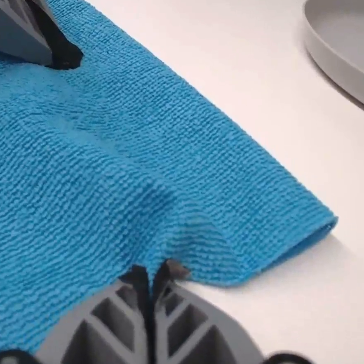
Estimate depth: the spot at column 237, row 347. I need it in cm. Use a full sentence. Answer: Measured from the camera, the spot at column 237, row 347 is 8.0 centimeters away.
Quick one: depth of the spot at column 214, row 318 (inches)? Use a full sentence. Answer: The camera sees the spot at column 214, row 318 at a depth of 3.5 inches.
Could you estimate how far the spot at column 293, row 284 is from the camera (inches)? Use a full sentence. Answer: Along the camera's viewing axis, the spot at column 293, row 284 is 5.3 inches out.
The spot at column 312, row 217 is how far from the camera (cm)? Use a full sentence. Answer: The spot at column 312, row 217 lies at roughly 14.0 centimeters from the camera.
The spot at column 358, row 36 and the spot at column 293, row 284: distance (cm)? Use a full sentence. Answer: The Euclidean distance from the spot at column 358, row 36 to the spot at column 293, row 284 measures 23.4 centimeters.
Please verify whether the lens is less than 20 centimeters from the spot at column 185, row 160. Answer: Yes.
